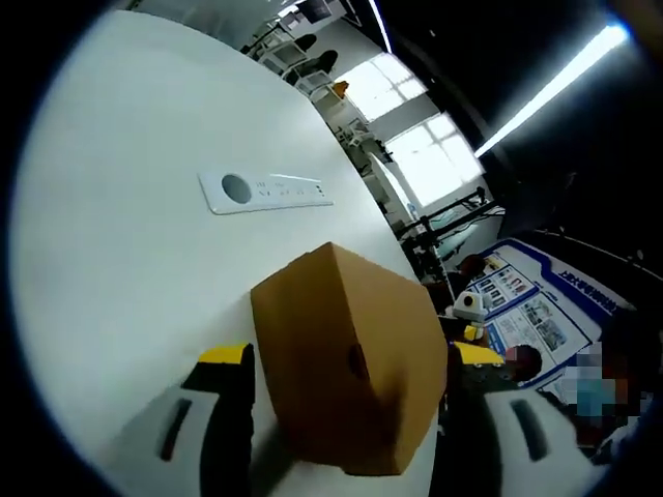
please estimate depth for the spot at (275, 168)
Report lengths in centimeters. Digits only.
34.3
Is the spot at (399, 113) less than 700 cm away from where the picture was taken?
yes
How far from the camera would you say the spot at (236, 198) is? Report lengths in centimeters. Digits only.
23.3
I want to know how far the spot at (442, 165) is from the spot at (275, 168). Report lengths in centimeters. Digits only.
487.5
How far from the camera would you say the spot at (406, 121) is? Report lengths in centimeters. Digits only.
420.8
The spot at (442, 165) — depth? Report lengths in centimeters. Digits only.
425.0
